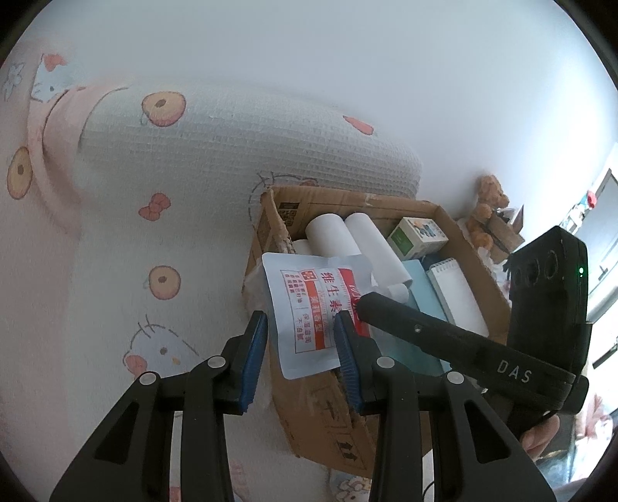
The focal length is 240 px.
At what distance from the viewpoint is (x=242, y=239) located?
15.46 inches

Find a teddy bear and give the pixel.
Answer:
(489, 201)

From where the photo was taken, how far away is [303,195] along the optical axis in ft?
0.786

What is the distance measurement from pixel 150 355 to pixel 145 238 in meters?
0.191

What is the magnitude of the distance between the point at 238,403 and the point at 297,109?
1.056 feet

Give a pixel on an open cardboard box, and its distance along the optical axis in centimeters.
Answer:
(386, 202), 29.8 centimeters

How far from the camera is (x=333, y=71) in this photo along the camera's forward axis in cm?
31.2

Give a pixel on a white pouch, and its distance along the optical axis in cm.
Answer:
(305,305), 12.8 cm

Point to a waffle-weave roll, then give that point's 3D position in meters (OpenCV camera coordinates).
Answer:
[232, 155], at (-0.094, -0.130, 0.273)

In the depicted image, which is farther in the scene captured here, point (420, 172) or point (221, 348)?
point (420, 172)

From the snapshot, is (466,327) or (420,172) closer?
(466,327)

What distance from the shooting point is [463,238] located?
1.063 ft

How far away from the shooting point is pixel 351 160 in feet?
1.048

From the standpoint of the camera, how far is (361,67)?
0.313m

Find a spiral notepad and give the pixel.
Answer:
(456, 297)

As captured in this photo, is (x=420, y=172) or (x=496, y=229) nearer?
(x=420, y=172)

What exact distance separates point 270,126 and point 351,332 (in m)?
0.263

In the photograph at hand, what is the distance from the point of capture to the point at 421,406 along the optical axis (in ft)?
0.205

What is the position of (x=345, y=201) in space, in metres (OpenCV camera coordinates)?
(0.046, -0.064, 0.268)

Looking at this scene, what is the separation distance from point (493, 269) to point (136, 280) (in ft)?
3.055

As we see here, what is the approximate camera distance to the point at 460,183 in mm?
630

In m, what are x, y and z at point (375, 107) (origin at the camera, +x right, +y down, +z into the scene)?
(0.135, -0.288, 0.378)
